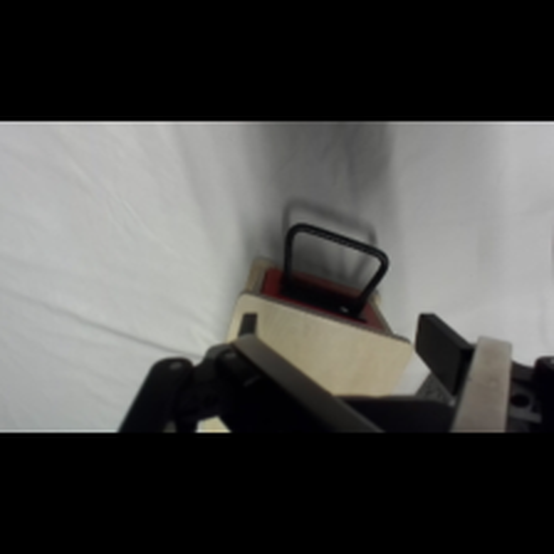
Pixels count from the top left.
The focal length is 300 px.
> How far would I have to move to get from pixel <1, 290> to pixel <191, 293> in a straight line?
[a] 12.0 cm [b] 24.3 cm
b
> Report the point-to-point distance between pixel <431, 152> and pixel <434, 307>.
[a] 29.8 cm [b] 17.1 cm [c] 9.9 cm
b
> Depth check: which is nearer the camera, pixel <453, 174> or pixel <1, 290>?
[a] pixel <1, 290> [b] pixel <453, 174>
b
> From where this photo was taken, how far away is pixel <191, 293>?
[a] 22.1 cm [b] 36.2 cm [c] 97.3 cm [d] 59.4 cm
b
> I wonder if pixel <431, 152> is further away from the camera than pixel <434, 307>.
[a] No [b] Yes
a
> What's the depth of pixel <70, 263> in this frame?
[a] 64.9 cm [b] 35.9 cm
b
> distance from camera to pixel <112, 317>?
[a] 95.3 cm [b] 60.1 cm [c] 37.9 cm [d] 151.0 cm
c
